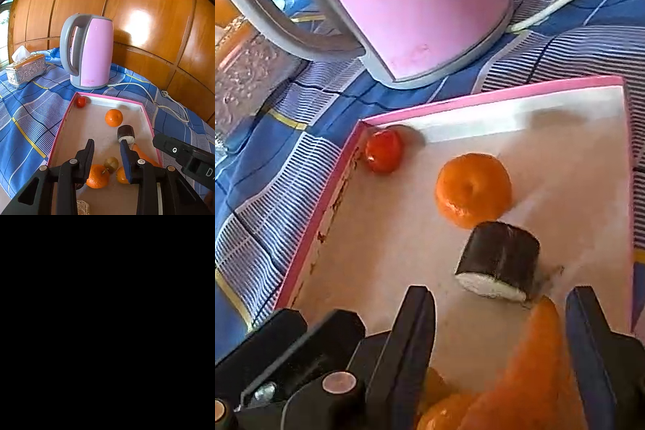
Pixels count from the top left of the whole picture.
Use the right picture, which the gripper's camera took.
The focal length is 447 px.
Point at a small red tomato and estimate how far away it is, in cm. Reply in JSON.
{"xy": [385, 149], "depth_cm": 29.2}
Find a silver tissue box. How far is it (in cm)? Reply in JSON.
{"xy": [233, 89], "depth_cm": 43.7}
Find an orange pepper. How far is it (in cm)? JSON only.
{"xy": [515, 405], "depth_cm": 13.0}
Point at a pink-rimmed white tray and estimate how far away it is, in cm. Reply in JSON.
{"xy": [566, 97], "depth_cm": 24.9}
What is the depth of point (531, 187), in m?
0.246
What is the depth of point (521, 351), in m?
0.164
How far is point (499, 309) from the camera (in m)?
0.207
